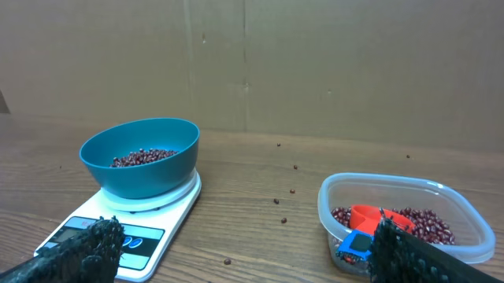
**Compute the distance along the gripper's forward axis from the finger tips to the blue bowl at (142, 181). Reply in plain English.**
Projected onto the approach axis, the distance from the fingertips to the blue bowl at (142, 181) comes to 19.7 cm.

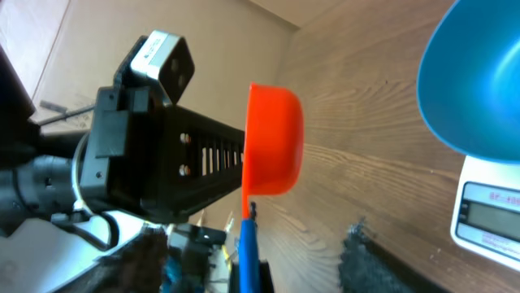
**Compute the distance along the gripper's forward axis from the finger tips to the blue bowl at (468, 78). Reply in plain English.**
Projected onto the approach axis, the distance from the fingertips to the blue bowl at (468, 78) comes to 17.4 cm.

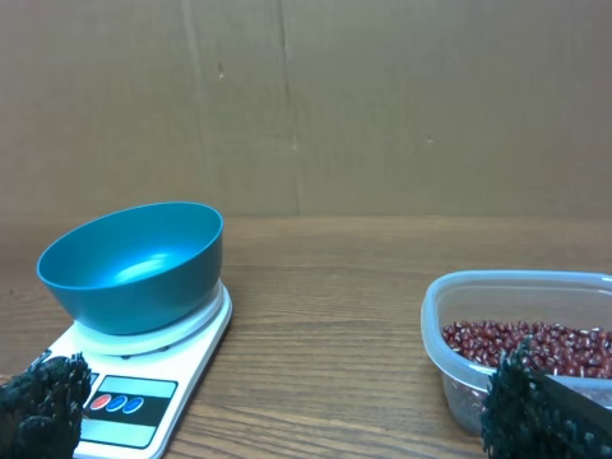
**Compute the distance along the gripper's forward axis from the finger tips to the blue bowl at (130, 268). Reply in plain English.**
Projected onto the approach axis, the distance from the fingertips to the blue bowl at (130, 268) comes to 31.7 cm.

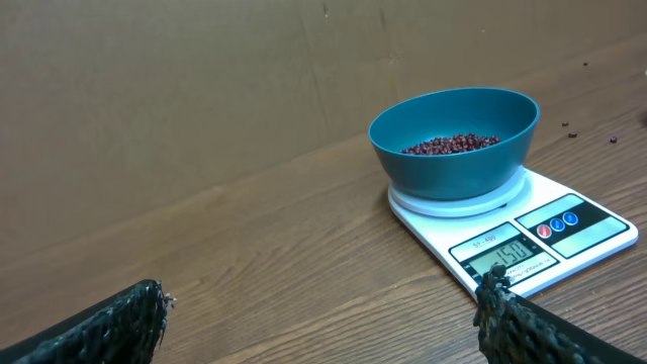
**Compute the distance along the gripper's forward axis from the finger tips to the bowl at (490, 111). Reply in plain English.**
Projected onto the approach axis, the distance from the fingertips to the bowl at (490, 111) comes to 30.8 cm.

